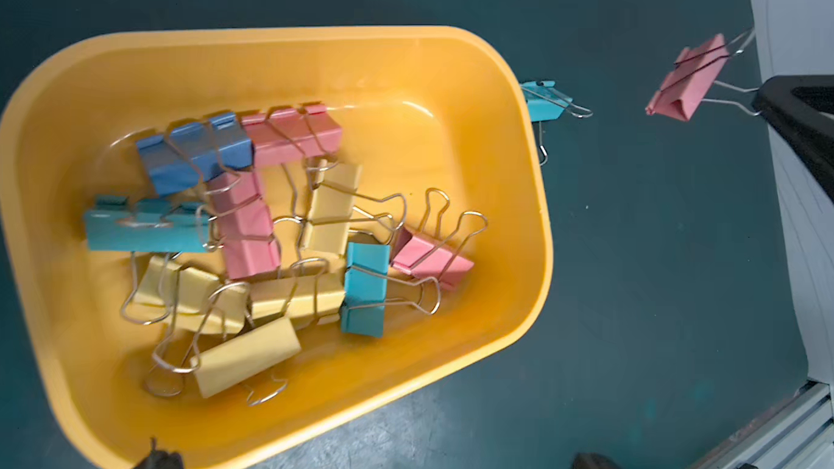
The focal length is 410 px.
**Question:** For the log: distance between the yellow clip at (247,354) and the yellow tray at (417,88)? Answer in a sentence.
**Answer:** My estimate is 17.9cm.

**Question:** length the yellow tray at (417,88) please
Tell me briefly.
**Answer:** Looks like 23.8cm.

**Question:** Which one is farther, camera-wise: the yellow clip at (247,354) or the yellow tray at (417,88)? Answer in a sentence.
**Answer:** The yellow tray lies farther out.

